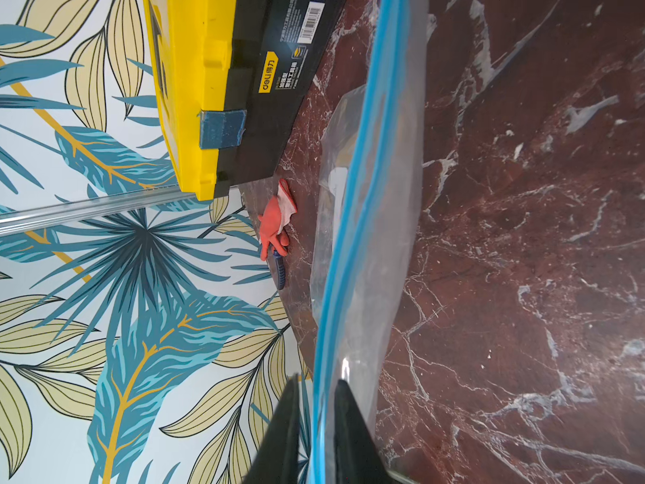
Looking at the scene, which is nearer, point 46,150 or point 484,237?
point 484,237

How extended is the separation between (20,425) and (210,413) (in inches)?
13.70

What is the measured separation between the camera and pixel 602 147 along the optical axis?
0.558ft

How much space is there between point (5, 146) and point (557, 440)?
2.846 ft

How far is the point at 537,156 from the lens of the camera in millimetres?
197

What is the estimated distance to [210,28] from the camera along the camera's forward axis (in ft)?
0.781

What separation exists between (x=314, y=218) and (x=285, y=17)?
0.267m

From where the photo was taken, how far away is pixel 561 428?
9.15 inches

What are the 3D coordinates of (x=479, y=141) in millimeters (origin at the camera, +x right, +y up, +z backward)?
(128, 76, -225)

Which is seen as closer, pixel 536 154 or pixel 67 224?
pixel 536 154

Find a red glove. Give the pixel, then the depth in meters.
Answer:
(277, 218), 0.552 meters

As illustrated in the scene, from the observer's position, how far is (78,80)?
0.435 metres

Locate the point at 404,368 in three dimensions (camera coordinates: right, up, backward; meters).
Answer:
(0.111, -0.161, -0.377)

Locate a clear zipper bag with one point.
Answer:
(377, 251)

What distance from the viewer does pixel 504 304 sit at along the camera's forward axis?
0.244m

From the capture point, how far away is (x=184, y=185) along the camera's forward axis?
0.449 meters

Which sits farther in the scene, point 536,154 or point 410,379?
point 410,379

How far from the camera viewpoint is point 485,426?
0.294 meters

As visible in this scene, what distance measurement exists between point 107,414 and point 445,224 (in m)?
0.743
